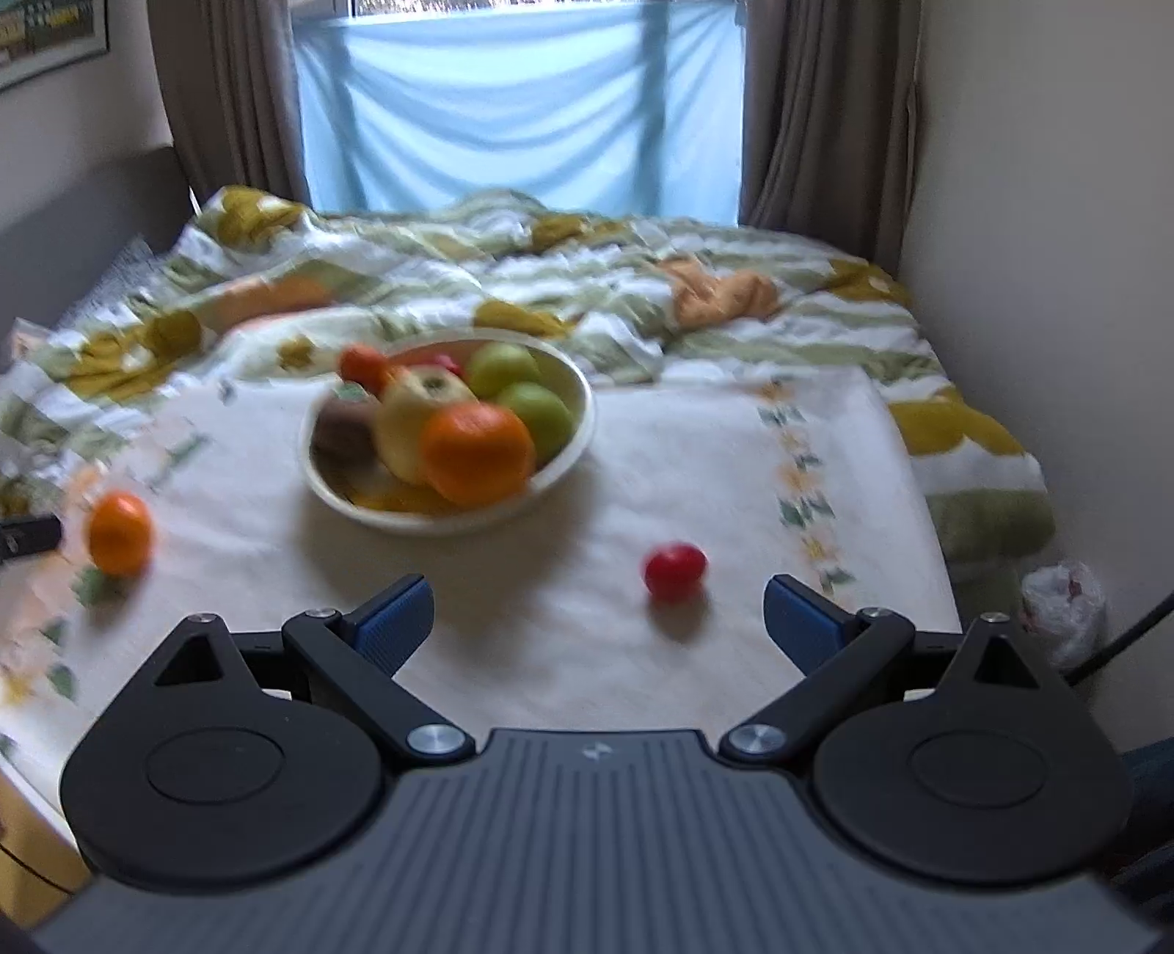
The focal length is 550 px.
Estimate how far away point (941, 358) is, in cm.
99.6
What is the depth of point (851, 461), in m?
0.347
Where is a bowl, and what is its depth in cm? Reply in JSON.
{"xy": [573, 456], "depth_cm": 30.9}
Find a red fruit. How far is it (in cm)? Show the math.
Position in the image: (676, 571)
Edges: (643, 580), (707, 568)
Size in pixels = √((707 − 643)² + (580 − 568)²) = 65 px
Physical size ≈ 3.2 cm
Distance = focal length × physical size / size in pixels = 550 × 3.2 / 65 = 27.1 cm
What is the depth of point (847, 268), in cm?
101.4
